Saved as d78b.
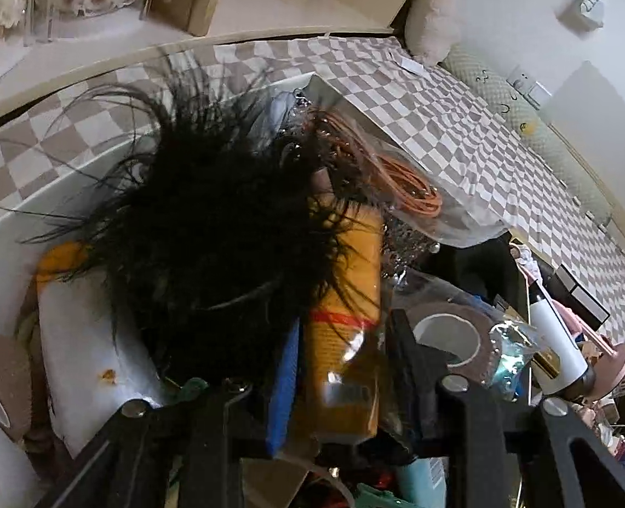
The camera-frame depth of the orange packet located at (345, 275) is 4.7 inches.
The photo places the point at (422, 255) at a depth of 6.5 inches.
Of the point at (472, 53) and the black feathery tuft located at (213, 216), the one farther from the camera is the point at (472, 53).
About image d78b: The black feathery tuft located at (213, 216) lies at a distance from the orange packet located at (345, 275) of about 2.0 inches.
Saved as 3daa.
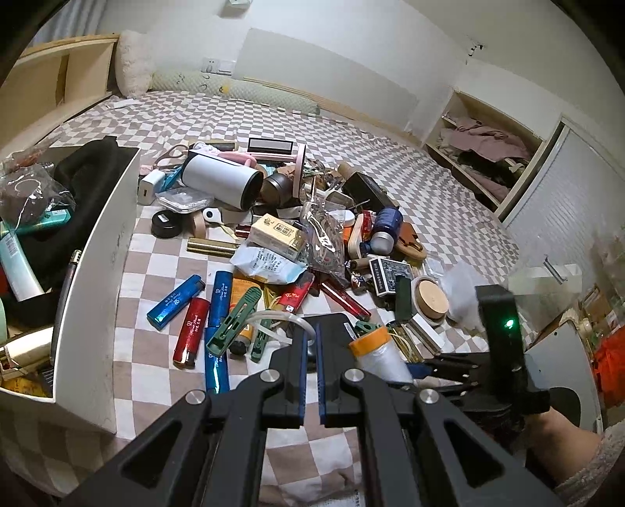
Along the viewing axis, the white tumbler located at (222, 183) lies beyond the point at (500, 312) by 7.8 inches.
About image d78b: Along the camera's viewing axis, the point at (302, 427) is 4.0 inches out.
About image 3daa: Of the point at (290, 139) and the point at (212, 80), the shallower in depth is the point at (290, 139).
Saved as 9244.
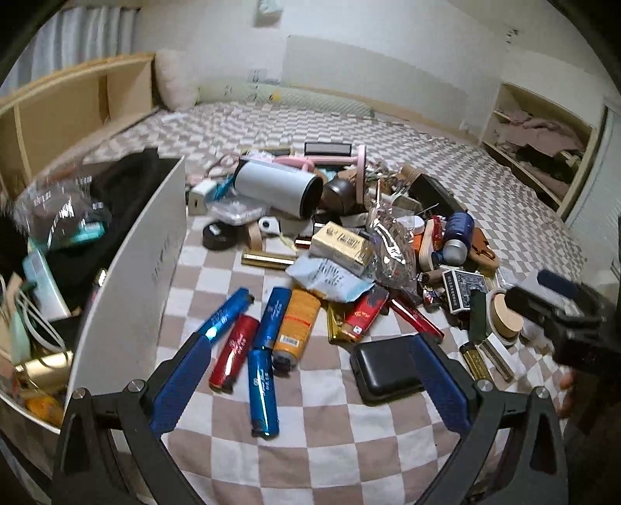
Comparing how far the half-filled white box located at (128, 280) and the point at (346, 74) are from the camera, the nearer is the half-filled white box located at (128, 280).
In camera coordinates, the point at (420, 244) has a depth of 13.1 inches.
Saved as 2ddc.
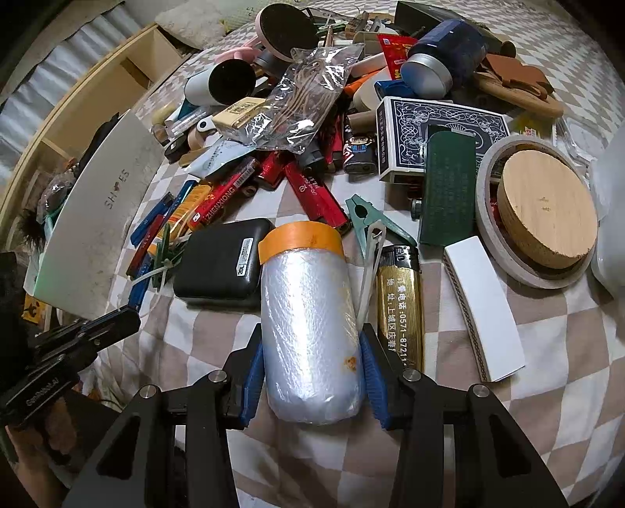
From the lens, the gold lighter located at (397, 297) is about 4.3 inches away.
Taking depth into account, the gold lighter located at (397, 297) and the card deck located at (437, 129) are 3.7 inches apart.
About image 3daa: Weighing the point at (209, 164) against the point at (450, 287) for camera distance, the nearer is the point at (209, 164).
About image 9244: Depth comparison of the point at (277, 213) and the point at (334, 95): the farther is the point at (334, 95).
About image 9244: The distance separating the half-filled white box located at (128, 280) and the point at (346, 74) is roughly 53.2 inches.
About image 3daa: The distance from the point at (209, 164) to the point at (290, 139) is 18.8 inches.
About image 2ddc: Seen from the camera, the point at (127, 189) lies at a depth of 10.3 inches.
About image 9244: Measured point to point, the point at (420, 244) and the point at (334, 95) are 44.4 inches apart.
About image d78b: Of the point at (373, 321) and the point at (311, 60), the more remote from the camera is the point at (311, 60).
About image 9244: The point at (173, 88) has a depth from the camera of 26.4 inches.
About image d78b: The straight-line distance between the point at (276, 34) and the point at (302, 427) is 23.0 inches.
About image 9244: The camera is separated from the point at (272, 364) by 7.9 inches.
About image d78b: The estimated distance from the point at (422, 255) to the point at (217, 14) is 19.9 inches.
